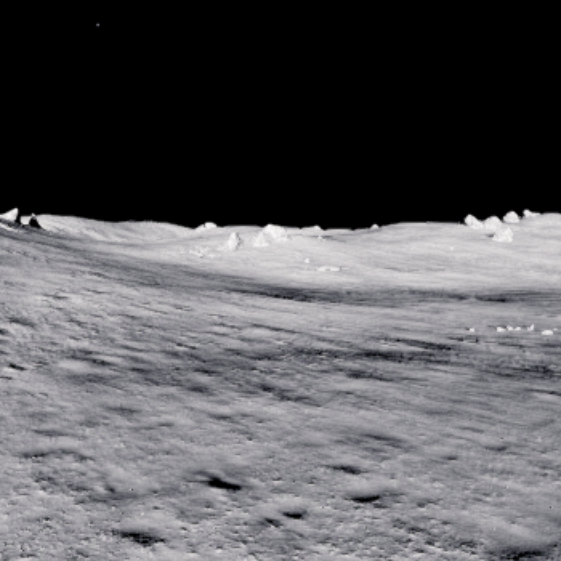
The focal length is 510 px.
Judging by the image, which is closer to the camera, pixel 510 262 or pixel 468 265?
pixel 468 265

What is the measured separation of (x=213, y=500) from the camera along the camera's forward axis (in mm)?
7559

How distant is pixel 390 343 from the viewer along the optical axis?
70.4ft

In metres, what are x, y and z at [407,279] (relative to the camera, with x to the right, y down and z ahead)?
(14.43, 0.33, 61.79)

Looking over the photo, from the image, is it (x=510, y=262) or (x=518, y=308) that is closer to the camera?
(x=518, y=308)

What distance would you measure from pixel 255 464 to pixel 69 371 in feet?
23.8

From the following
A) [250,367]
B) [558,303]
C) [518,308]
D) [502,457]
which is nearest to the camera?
[502,457]

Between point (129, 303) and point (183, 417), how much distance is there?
1555 cm

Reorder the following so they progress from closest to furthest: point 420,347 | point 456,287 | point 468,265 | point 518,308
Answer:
point 420,347 < point 518,308 < point 456,287 < point 468,265

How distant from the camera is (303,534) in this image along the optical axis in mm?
6899

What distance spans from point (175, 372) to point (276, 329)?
852 cm

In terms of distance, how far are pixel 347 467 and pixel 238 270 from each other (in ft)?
166

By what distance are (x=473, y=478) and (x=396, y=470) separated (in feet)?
4.41

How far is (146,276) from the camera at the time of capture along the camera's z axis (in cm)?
3819

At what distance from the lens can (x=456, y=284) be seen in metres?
60.7

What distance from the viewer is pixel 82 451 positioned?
884cm

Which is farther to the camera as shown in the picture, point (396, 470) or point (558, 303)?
point (558, 303)

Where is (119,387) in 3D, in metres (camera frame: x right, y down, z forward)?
(-4.22, 2.80, 12.76)

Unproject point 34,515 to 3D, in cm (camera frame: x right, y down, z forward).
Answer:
(-352, 336, 665)

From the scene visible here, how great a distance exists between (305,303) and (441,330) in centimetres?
953

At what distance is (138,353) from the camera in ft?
53.2

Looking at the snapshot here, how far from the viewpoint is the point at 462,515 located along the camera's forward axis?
7898 mm

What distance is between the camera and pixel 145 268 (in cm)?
4701
